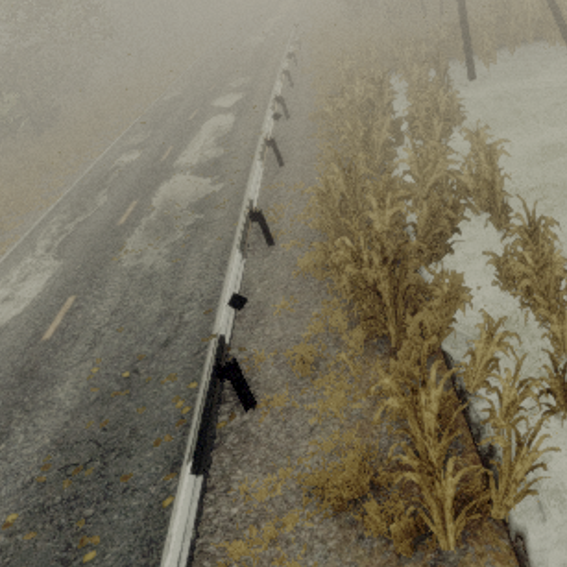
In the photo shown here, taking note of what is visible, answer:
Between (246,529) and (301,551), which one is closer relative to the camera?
(301,551)

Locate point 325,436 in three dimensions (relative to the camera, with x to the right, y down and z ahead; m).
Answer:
(0.63, 1.96, 8.25)

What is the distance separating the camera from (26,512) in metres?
8.86

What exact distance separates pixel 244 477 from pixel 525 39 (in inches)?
833

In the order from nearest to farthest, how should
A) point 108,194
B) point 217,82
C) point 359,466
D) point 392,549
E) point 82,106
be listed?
point 392,549 → point 359,466 → point 108,194 → point 217,82 → point 82,106

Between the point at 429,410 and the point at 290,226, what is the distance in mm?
8065

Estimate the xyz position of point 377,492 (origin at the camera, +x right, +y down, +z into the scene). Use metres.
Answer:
(1.15, 2.36, 7.24)

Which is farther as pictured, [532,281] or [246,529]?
[532,281]

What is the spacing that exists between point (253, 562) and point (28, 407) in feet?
17.9

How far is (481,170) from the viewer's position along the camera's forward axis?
1135 centimetres

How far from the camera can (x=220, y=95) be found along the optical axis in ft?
92.5

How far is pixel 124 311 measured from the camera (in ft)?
41.6

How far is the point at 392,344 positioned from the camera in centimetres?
915

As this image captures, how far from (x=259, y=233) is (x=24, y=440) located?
20.4ft

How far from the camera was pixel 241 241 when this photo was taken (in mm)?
12054

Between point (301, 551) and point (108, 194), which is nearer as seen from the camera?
point (301, 551)

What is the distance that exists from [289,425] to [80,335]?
18.1 feet

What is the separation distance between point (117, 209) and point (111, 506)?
1137 cm

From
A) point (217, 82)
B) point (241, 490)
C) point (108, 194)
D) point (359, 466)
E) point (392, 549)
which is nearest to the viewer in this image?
point (392, 549)

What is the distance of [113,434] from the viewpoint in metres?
9.57

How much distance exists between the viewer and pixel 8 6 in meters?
26.2
